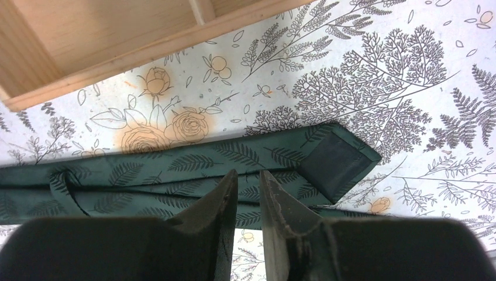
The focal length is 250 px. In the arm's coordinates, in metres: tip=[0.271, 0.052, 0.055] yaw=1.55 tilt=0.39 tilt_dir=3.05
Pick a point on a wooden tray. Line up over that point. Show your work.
Wooden tray: pixel (75, 41)
Where the gripper would land: (247, 137)
Error right in the picture ≈ -0.106 m
Error up in the picture ≈ 0.070 m
Picture right, in the arm's axes = (cos(yaw), sin(yaw)) = (cos(1.55), sin(1.55)) = (0.021, 1.000)
Picture up, in the arm's axes = (-sin(yaw), cos(yaw)) = (-1.000, 0.021)
Move = error right · picture right + error up · picture up = -0.106 · (0.021, 1.000) + 0.070 · (-1.000, 0.021) = (-0.072, -0.105) m
Target = tip + move = (0.271, 0.052) + (-0.072, -0.105) = (0.199, -0.053) m
Length of the move = √((-0.072)² + (-0.105)²) = 0.127 m
Already lined up (within 0.02 m)? 0.127 ≥ 0.02, so no
